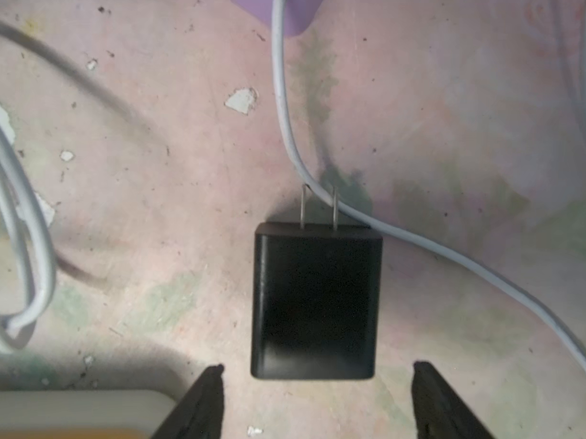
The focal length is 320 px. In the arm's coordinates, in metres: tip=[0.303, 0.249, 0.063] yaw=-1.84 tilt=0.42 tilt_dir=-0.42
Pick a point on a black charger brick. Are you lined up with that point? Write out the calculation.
Black charger brick: pixel (317, 265)
Where the gripper would land: (308, 339)
Error right in the image: about 0.003 m
Error up in the image: about 0.026 m
Image right, in the arm's axes = (cos(yaw), sin(yaw)) = (cos(-1.84), sin(-1.84)) = (-0.266, -0.964)
Image up, in the arm's axes = (-sin(yaw), cos(yaw)) = (0.964, -0.266)
Move = error right * image right + error up * image up = 0.003 * (-0.266, -0.964) + 0.026 * (0.964, -0.266) = (0.024, -0.010) m
New position = tip + move = (0.303, 0.249) + (0.024, -0.010) = (0.327, 0.239) m
Length of the move = sqrt(0.024^2 + (-0.010)^2) = 0.026 m
Lined up (within 0.02 m)? 0.026 >= 0.02, so no
